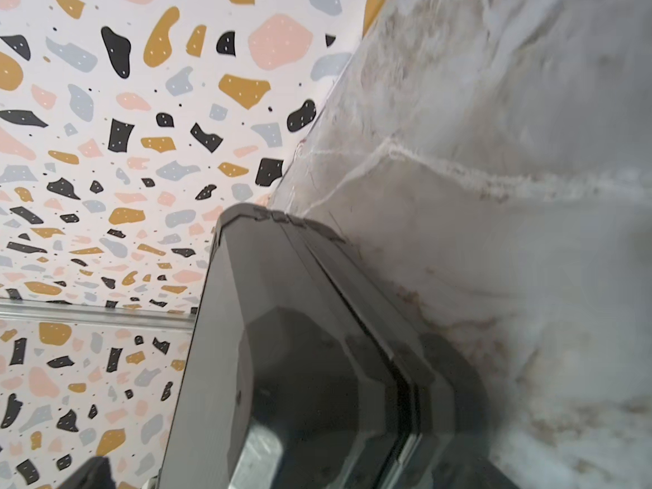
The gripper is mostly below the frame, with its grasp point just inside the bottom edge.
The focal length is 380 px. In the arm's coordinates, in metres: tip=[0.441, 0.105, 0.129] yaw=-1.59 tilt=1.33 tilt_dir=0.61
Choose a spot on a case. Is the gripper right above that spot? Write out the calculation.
Case: at (280, 306)
Going straight down, the gripper lands at: (583, 471)
Gap right in the picture ≈ -0.042 m
Gap up in the picture ≈ 0.058 m
Picture right, in the arm's axes = (cos(yaw), sin(yaw)) = (cos(-1.59), sin(-1.59)) = (-0.019, -1.000)
Picture up, in the arm's axes = (-sin(yaw), cos(yaw)) = (1.000, -0.019)
Move = gap right · picture right + gap up · picture up = -0.042 · (-0.019, -1.000) + 0.058 · (1.000, -0.019) = (0.059, 0.041) m
Goal = tip + move = (0.441, 0.105) + (0.059, 0.041) = (0.500, 0.146) m
Length of the move = √(0.059² + 0.041²) = 0.072 m
Lined up (within 0.02 m)? 0.072 ≥ 0.02, so no
